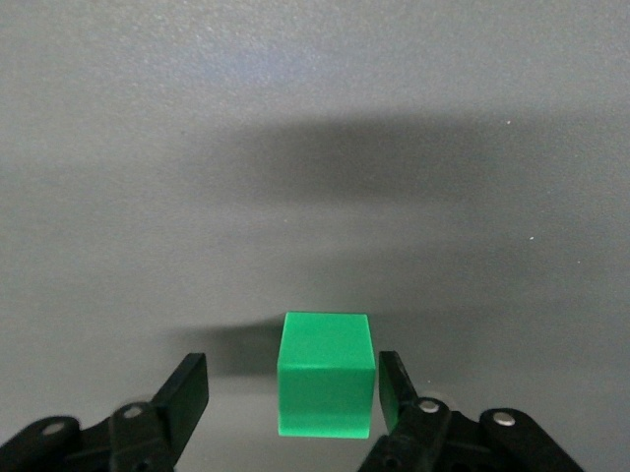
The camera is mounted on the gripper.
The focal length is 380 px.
The image puts the green cube seen at [326, 374] at a depth of 5 inches.
The real-world distance between the spot at [511, 314] and the green cube seen at [326, 374] is approximately 3 inches.
In camera coordinates, the spot at [28, 18] has a depth of 5 inches.
Relative to the camera, the spot at [222, 36] sits at a depth of 5 inches.
In this image, the depth of the spot at [511, 314] is roughly 6 inches.
The camera sees the spot at [246, 271] at a depth of 6 inches.
The Euclidean distance from the spot at [592, 263] to the spot at [246, 271] measures 5 inches.
The distance of the spot at [479, 380] from the spot at [222, 36] is about 7 inches.
